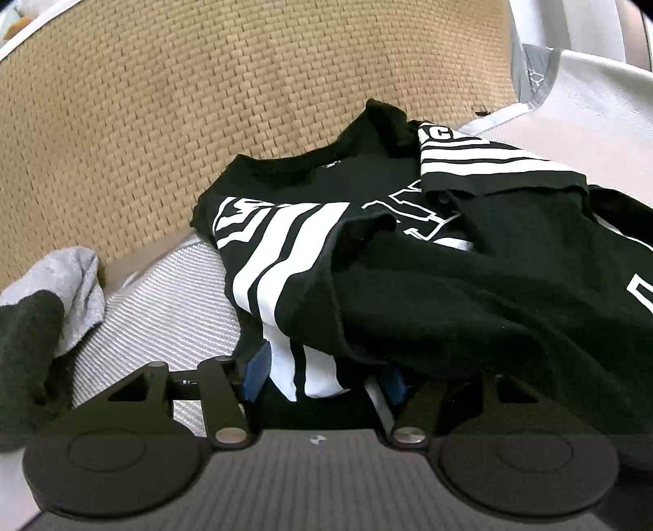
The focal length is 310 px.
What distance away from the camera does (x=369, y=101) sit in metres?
0.329

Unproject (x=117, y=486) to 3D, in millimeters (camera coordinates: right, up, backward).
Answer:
(-40, -40, -37)

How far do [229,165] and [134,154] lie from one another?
4.48 inches

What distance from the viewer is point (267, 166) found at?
0.315m

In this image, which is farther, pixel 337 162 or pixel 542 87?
pixel 542 87

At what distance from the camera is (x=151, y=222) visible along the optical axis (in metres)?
0.311

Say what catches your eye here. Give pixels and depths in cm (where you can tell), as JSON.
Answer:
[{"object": "black shirt", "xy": [429, 286]}, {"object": "woven tan headboard", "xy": [245, 102], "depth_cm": 30.4}, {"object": "grey garment", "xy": [69, 282]}]

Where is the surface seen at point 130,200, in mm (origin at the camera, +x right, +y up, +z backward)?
(-223, 84, -291)

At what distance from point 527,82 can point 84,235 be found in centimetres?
85.8

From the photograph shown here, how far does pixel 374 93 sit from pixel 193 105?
0.753 ft

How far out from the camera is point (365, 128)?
0.343 meters

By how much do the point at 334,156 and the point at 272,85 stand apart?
116 millimetres

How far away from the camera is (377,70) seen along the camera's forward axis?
33.7 centimetres

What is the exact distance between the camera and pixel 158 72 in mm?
243

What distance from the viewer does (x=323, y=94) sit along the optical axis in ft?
1.087

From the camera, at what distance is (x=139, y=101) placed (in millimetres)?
248

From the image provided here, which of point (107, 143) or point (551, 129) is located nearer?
point (107, 143)

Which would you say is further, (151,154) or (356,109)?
(356,109)
